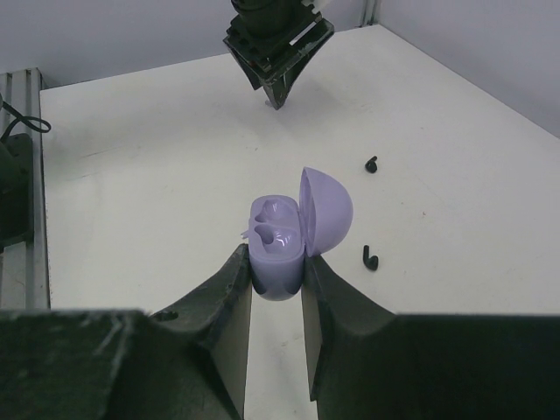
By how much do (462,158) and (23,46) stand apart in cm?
74.8

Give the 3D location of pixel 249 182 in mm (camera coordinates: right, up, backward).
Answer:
(-40, 38, -437)

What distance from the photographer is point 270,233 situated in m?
0.133

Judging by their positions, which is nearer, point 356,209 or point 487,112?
point 356,209

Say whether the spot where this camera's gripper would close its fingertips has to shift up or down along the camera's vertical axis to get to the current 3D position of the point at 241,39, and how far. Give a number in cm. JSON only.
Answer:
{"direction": "up", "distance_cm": 21.4}

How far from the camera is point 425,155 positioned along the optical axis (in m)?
0.479

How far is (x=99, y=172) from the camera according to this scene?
444 millimetres

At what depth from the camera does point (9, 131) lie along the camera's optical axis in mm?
474

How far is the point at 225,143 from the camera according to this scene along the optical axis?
1.592 feet

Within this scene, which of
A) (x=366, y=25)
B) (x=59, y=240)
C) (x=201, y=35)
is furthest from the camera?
(x=366, y=25)

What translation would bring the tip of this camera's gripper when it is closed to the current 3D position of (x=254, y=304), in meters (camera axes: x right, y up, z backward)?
(-0.025, -0.072, -0.181)

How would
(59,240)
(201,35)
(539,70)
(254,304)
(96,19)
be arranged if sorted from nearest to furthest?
(254,304) < (59,240) < (539,70) < (96,19) < (201,35)

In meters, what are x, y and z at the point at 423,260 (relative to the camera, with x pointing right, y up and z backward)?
(0.153, -0.052, -0.367)

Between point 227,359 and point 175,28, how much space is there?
747 millimetres

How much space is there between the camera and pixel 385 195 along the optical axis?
427 mm

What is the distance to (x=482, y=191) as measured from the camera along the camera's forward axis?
436 mm

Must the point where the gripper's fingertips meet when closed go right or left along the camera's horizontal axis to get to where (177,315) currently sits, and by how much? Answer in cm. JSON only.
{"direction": "left", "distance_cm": 2.1}

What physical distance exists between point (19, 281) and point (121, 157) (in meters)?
0.193

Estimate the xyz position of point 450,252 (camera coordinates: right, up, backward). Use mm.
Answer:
(187, -44, -374)

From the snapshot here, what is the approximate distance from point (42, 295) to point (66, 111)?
0.328 m

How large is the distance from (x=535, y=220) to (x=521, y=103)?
270 millimetres

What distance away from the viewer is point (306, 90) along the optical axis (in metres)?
0.582

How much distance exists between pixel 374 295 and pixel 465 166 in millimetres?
251

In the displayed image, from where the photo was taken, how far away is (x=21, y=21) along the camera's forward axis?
0.565m

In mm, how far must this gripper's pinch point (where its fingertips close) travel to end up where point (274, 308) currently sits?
194

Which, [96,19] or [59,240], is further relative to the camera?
[96,19]

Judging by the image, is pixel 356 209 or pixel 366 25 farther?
pixel 366 25
